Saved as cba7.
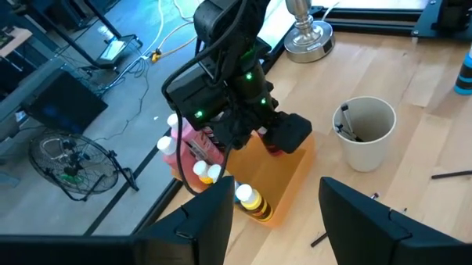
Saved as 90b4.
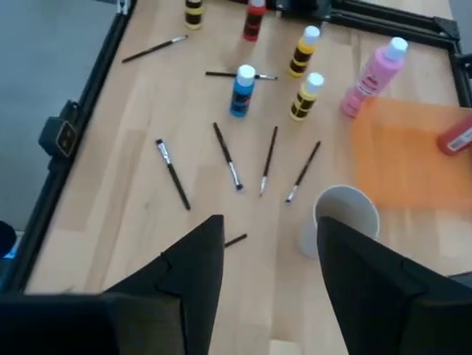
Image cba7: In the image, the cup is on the right.
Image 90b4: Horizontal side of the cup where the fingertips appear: left
